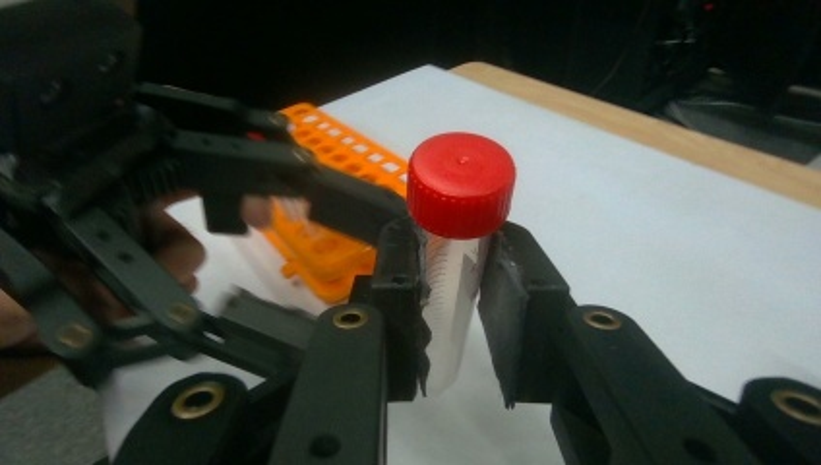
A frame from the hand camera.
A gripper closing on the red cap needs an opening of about 1.7cm.
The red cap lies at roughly 7.2cm from the camera.
